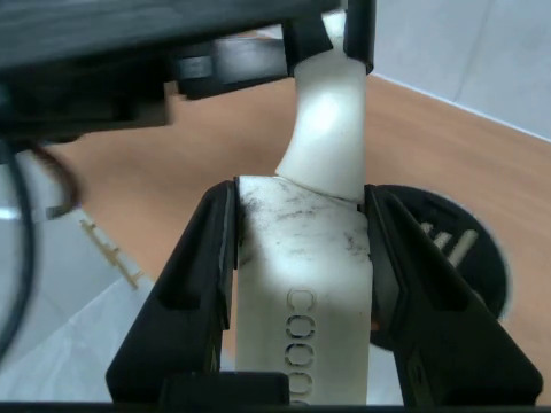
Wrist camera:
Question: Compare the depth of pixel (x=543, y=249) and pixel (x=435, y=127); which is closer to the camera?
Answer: pixel (x=543, y=249)

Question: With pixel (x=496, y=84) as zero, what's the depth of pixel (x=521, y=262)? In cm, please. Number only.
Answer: -11.7

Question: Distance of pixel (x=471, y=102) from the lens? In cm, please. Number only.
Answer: 67.3

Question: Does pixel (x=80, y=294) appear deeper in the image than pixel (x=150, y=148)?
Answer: Yes

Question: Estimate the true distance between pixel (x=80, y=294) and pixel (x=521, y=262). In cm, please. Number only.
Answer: 127.5

